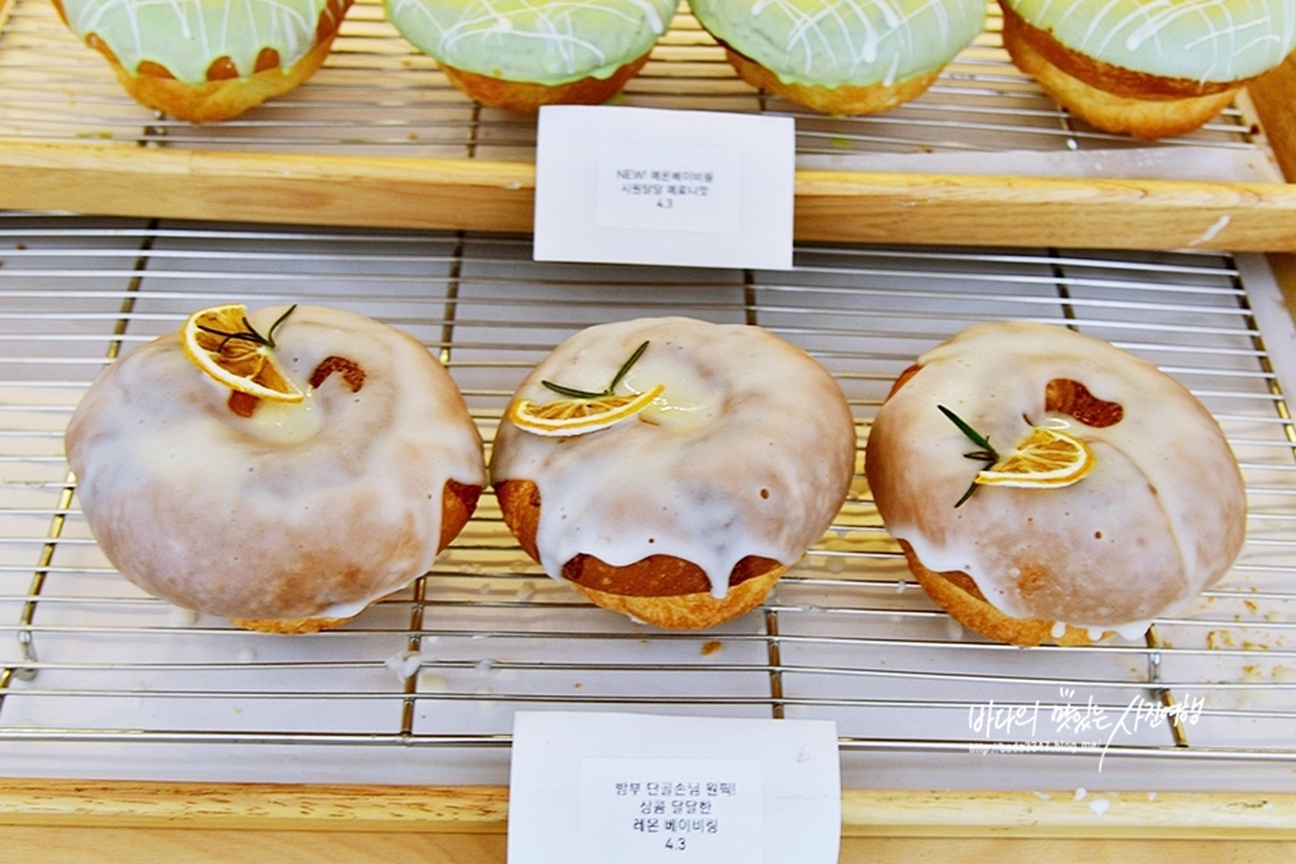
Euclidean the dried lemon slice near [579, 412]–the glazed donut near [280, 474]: 0.09 meters
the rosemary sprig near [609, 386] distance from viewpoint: 0.48 meters
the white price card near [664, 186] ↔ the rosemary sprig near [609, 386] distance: 0.09 meters
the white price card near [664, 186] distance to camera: 0.53 meters
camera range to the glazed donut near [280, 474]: 0.45 meters
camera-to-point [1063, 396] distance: 0.49 meters
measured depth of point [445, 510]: 0.47 meters
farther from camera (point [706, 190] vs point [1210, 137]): Point [1210, 137]
